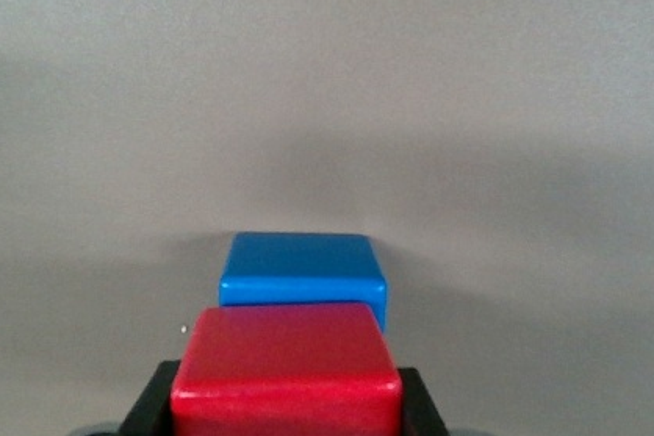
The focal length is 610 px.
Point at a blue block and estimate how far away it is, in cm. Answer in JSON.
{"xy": [274, 268], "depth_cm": 18.5}
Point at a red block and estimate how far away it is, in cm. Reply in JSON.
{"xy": [288, 389], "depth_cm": 13.3}
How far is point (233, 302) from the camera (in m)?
0.174
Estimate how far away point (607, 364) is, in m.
0.237
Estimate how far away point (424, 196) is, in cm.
22.0
